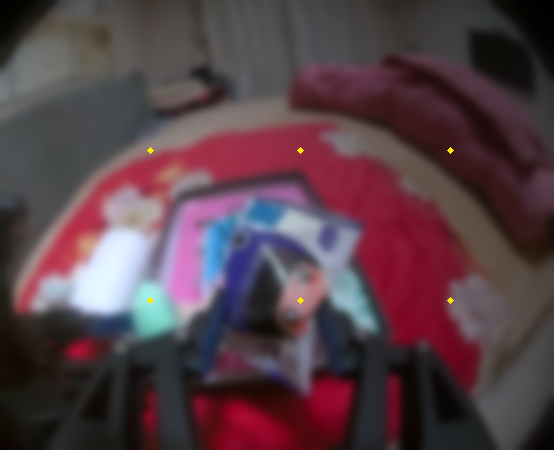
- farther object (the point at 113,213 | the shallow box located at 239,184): The point at 113,213
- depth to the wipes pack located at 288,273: 0.105 metres
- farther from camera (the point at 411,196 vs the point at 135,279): The point at 411,196
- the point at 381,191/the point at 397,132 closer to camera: The point at 381,191
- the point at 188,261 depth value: 0.265 metres
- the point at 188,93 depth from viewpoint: 1.457 metres
